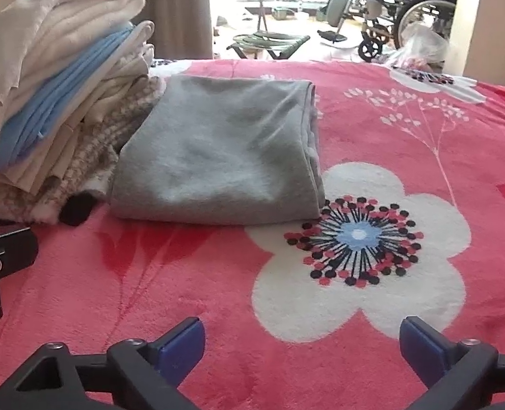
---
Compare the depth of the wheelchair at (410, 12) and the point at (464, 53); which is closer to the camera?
the point at (464, 53)

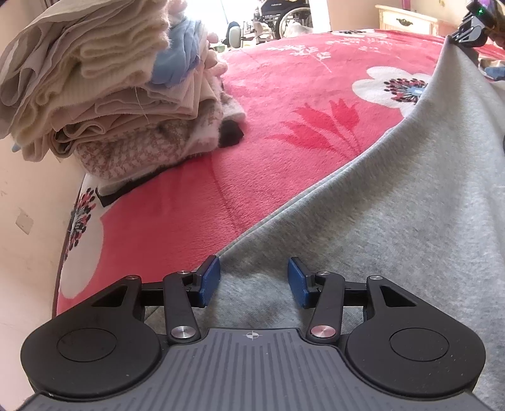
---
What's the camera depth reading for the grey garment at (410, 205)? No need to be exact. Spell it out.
sixteen centimetres

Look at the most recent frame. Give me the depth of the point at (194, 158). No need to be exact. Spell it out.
twenty-six centimetres

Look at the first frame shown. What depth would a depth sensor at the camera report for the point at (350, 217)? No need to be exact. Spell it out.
thirty-eight centimetres

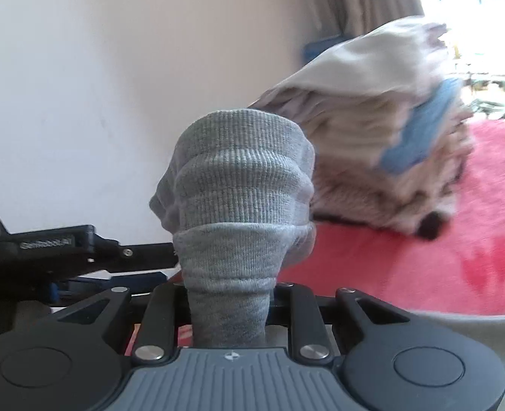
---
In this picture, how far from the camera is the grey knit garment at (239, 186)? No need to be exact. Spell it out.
eight centimetres

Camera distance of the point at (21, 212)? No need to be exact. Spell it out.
seventy-two centimetres

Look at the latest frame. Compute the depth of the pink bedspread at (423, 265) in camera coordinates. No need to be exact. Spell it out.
twenty-eight centimetres

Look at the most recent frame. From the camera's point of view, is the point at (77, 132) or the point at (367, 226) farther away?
the point at (77, 132)

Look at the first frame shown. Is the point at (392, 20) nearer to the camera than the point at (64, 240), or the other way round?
the point at (64, 240)

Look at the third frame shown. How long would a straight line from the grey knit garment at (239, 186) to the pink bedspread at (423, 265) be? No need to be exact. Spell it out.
twenty-nine centimetres

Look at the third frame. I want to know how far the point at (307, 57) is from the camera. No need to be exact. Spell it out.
one hundred forty-one centimetres

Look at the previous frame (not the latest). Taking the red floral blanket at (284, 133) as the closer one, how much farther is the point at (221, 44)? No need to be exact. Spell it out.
one hundred ninety-one centimetres

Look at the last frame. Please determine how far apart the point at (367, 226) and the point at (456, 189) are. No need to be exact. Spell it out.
seventeen centimetres

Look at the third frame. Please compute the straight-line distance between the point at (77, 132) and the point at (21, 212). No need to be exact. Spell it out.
thirty-five centimetres

